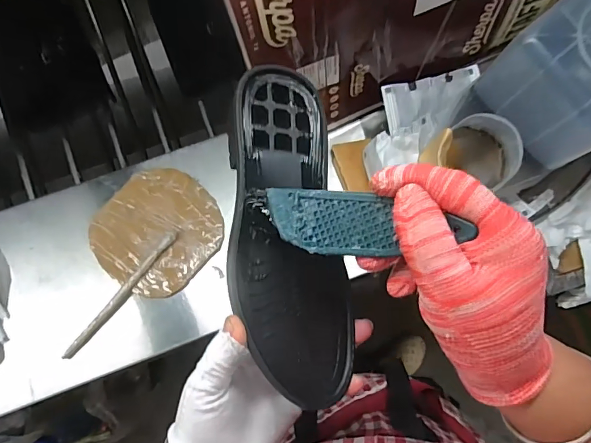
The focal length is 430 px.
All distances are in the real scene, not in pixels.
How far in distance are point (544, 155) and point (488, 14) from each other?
0.171 meters

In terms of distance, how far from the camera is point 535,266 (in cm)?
19.3

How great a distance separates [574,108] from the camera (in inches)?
15.82

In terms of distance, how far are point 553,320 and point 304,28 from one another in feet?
3.768

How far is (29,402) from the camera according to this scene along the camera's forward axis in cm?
50.8

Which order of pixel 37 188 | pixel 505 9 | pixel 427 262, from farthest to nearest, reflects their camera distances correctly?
pixel 37 188
pixel 505 9
pixel 427 262

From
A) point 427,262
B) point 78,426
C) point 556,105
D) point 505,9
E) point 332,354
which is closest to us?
point 427,262

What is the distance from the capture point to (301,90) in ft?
0.980

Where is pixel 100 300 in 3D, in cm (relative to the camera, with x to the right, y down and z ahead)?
(-23.9, 9.9, 53.8)

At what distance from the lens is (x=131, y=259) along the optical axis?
1.786ft

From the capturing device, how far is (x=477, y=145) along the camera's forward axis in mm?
517

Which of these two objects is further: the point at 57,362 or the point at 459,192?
the point at 57,362

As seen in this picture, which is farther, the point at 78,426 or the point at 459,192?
the point at 78,426

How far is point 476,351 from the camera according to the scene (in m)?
0.201

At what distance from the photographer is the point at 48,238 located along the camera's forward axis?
556 millimetres

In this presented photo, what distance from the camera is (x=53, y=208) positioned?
0.567 meters

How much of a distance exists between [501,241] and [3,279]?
598 mm

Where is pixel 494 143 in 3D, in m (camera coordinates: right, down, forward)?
(0.236, -0.090, 0.510)

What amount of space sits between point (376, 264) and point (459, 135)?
1.134ft

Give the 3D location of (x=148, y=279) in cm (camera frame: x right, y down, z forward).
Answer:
(-18.0, 7.4, 53.8)

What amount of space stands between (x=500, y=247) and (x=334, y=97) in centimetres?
37.2

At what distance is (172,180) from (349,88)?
250 mm

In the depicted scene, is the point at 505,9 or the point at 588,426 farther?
the point at 505,9
